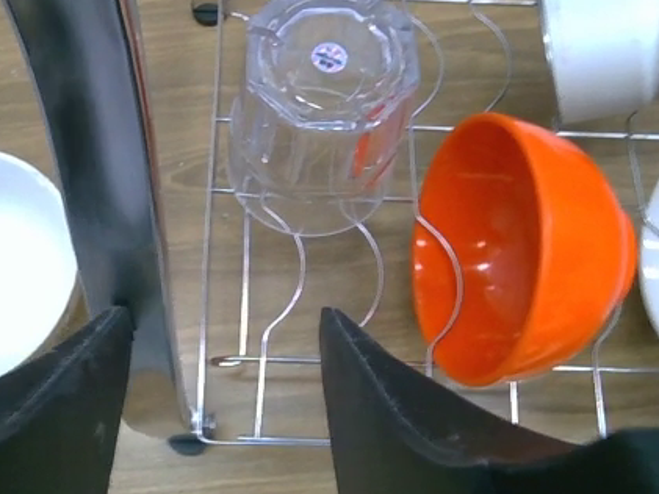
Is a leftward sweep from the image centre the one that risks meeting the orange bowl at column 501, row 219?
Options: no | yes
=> no
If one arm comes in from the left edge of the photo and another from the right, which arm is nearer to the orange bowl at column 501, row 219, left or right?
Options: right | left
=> right
